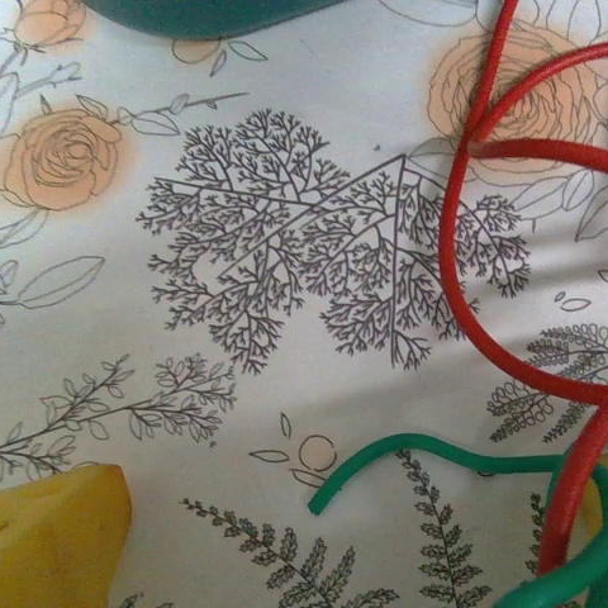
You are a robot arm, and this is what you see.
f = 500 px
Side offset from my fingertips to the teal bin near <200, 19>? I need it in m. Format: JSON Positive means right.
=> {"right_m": -0.03}
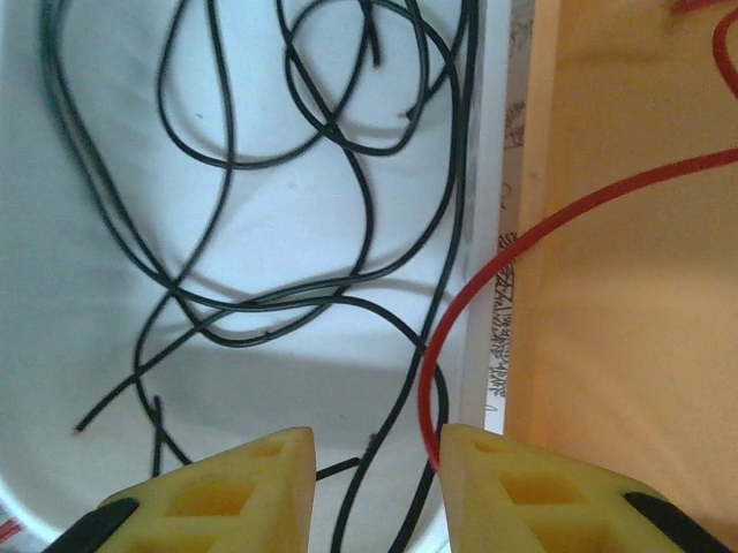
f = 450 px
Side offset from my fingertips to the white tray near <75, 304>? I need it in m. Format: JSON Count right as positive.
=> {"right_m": -0.12}
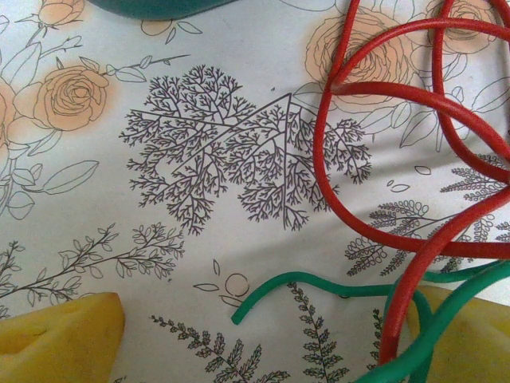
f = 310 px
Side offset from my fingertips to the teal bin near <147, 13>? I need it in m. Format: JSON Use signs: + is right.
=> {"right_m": -0.04}
